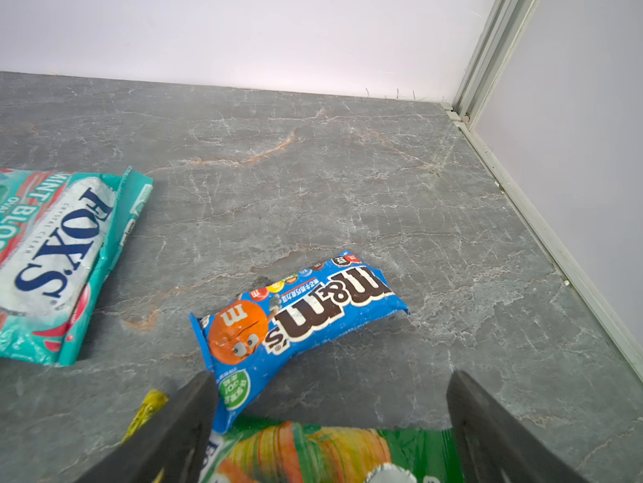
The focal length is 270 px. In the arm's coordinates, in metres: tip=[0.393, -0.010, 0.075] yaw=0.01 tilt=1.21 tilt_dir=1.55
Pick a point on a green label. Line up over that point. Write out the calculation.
Green label: at (234, 386)
Where the gripper would land: (319, 422)
Error right in the image ≈ -0.040 m
Error up in the image ≈ 0.008 m
Image right, in the arm's axes = (cos(yaw), sin(yaw)) = (cos(0.01), sin(0.01)) = (1.000, 0.010)
Image up, in the arm's axes = (-sin(yaw), cos(yaw)) = (-0.010, 1.000)
Move = error right × image right + error up × image up = -0.040 × (1.000, 0.010) + 0.008 × (-0.010, 1.000) = (-0.040, 0.008) m
Goal = tip + move = (0.393, -0.010) + (-0.040, 0.008) = (0.353, -0.002) m
Distance to move = √((-0.040)² + 0.008²) = 0.041 m
Already lined up (within 0.02 m)? 0.041 ≥ 0.02, so no
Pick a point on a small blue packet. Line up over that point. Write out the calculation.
Small blue packet: at (283, 319)
Where the gripper would land: (319, 422)
Error right in the image ≈ -0.022 m
Error up in the image ≈ 0.040 m
Image right, in the arm's axes = (cos(yaw), sin(yaw)) = (cos(0.01), sin(0.01)) = (1.000, 0.010)
Image up, in the arm's axes = (-sin(yaw), cos(yaw)) = (-0.010, 1.000)
Move = error right × image right + error up × image up = -0.022 × (1.000, 0.010) + 0.040 × (-0.010, 1.000) = (-0.022, 0.040) m
Goal = tip + move = (0.393, -0.010) + (-0.022, 0.040) = (0.371, 0.030) m
Distance to move = √((-0.022)² + 0.040²) = 0.046 m
Already lined up (within 0.02 m)? 0.046 ≥ 0.02, so no
